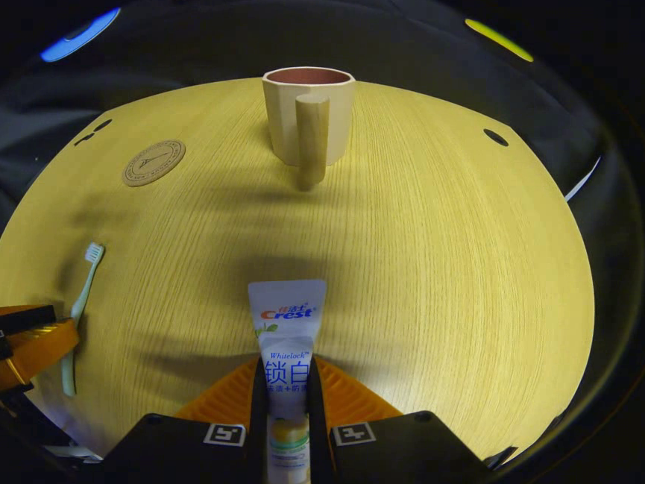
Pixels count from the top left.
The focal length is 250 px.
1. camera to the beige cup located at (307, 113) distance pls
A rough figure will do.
0.13 meters, roughly.
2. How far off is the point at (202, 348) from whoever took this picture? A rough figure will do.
Approximately 0.13 meters.
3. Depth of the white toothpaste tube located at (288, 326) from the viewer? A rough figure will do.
It's roughly 0.13 meters from the lens.
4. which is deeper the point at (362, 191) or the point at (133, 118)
The point at (133, 118) is farther.
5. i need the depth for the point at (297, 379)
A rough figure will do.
I'd estimate 0.11 meters.
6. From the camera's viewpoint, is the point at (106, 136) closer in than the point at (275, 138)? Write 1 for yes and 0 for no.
0
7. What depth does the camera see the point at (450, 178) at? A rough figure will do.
I'd estimate 0.23 meters.
